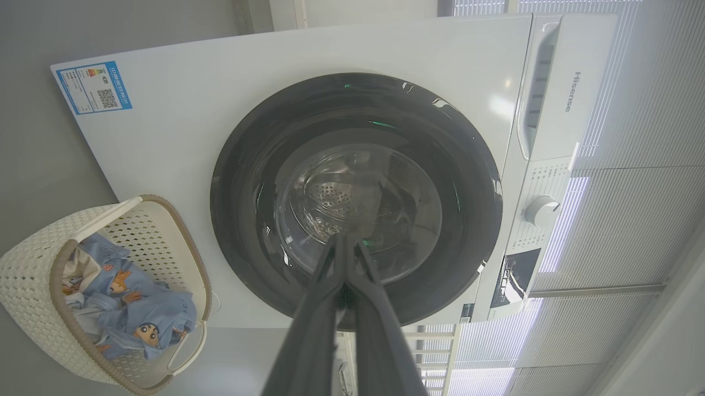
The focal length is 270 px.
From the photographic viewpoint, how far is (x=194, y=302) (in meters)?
0.52

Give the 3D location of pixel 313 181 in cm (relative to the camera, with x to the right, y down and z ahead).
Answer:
(-6.5, -1.4, 47.1)

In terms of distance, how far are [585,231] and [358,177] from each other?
1.46 m

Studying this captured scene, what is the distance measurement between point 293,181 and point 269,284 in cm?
19.6

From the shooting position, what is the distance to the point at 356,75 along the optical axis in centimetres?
33.3

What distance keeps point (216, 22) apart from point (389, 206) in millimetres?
735

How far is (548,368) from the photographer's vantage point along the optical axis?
1.77 meters

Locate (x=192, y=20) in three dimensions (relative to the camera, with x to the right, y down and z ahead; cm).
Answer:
(-39.8, -42.7, 67.0)

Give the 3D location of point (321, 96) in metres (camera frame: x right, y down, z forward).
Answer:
(-0.036, -0.117, 0.342)

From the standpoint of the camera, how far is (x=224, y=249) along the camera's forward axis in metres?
0.46

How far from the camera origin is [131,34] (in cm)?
50.5

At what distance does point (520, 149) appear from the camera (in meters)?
0.39

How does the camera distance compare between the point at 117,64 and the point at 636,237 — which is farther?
the point at 636,237

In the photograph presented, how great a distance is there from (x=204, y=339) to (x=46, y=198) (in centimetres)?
32.8

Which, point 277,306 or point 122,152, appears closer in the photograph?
point 122,152

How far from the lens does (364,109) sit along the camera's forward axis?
0.36 m

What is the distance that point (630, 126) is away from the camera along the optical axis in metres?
1.08

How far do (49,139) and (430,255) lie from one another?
0.61m

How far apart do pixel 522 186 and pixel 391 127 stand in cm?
23.4

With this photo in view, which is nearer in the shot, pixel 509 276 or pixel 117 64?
pixel 117 64

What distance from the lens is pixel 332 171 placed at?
0.46 meters

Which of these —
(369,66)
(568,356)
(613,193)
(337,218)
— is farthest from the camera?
(568,356)

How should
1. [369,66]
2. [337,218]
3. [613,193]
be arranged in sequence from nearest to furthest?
[369,66]
[337,218]
[613,193]
